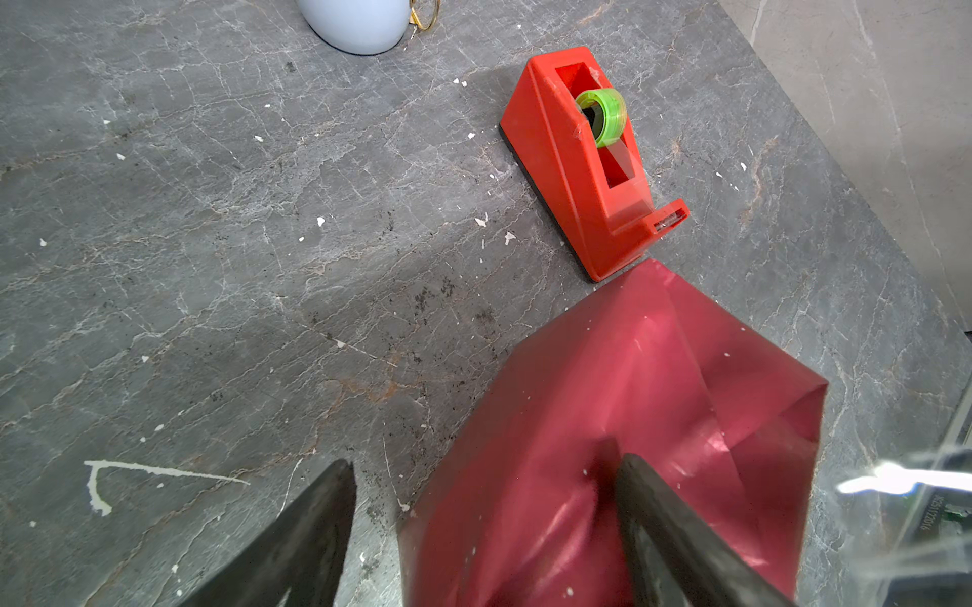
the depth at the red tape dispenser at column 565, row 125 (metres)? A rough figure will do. 0.24 metres.
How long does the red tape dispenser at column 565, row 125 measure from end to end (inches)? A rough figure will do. 6 inches.
